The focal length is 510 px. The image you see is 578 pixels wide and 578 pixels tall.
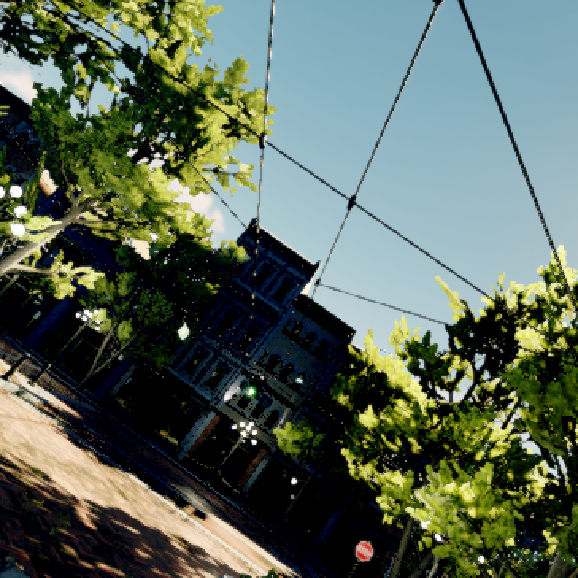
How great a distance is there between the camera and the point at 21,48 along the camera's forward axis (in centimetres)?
962

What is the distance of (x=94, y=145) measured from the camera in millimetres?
11794

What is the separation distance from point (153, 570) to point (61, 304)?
25853 mm

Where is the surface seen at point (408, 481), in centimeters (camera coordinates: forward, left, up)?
(1207, -299, -481)

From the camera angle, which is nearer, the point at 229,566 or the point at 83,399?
the point at 229,566

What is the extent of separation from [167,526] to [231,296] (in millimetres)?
21884

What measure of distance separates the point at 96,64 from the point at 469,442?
1147 cm

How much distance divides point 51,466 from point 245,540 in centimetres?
926

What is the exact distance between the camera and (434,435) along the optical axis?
39.4ft

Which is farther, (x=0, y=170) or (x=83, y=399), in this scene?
(x=83, y=399)

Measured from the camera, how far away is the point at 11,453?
8.32 m

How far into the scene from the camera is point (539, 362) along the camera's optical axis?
360 inches

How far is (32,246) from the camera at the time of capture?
13025 millimetres

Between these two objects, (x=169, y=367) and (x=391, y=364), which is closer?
(x=391, y=364)

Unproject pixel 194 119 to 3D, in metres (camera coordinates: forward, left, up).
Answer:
(13.06, 2.27, 4.10)

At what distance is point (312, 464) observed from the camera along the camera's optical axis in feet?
94.6

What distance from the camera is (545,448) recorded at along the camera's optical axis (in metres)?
8.28

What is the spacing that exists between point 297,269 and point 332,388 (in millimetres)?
8619

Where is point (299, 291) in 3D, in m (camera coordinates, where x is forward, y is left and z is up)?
(32.30, -0.78, -0.32)

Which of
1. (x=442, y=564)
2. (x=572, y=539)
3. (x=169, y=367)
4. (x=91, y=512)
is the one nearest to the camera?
(x=572, y=539)

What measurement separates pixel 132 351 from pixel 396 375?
13.9 metres

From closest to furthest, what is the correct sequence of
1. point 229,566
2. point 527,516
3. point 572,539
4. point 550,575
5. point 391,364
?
point 572,539 < point 550,575 < point 229,566 < point 527,516 < point 391,364

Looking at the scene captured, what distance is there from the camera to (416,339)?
14960 millimetres
